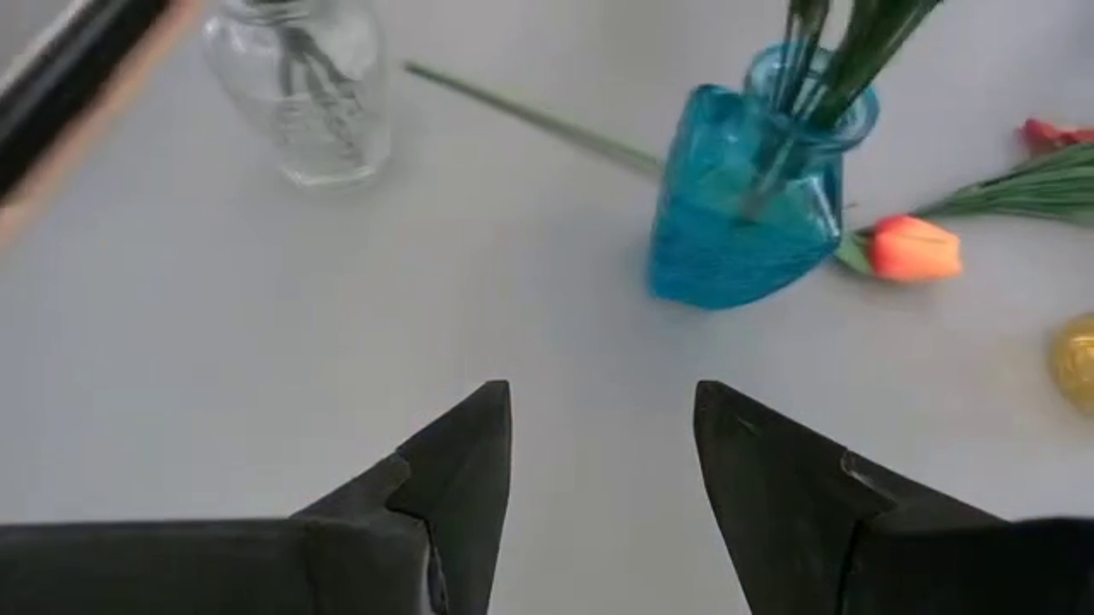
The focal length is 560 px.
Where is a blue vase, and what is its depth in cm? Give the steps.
Location: (749, 216)
Opposite edges: (670, 157), (839, 208)
Apparent size = sqrt((839 - 670)**2 + (208 - 157)**2) = 177 px
Actual size ~ 6.5 cm
Depth = focal length * actual size / apparent size = 560 * 6.5 / 177 = 20.6 cm
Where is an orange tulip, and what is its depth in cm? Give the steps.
Location: (913, 246)
Opposite edges: (870, 248), (959, 248)
Apparent size = 959 - 870 = 89 px
Actual size ~ 4.5 cm
Depth = focal length * actual size / apparent size = 560 * 4.5 / 89 = 28.3 cm
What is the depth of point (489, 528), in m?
0.09
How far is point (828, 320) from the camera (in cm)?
29.9
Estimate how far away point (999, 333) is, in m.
0.31
